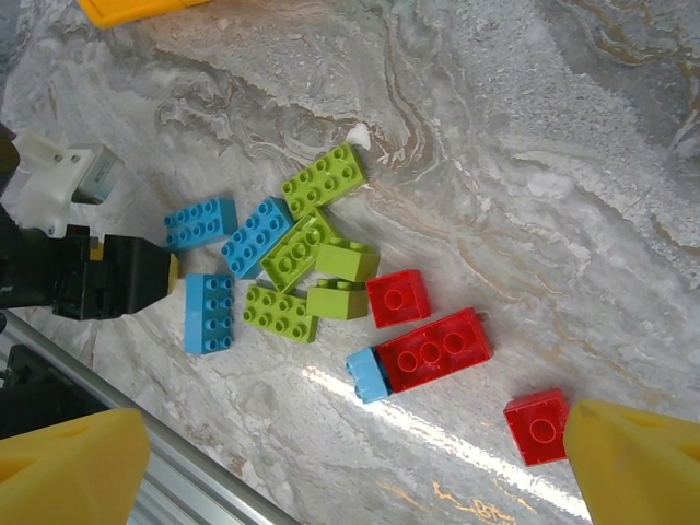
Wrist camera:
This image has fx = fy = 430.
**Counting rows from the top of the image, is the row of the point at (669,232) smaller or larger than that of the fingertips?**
The row number is smaller for the point at (669,232).

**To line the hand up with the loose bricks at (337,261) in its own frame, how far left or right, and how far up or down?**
It's 0.010 meters left and 0.047 meters down in the gripper's frame.

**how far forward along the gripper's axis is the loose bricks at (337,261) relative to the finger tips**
0.184 meters from the fingertips.

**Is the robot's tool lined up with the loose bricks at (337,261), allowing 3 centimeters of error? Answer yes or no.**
no

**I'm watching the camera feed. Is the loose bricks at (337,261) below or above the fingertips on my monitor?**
In the image, the loose bricks at (337,261) is above the fingertips.

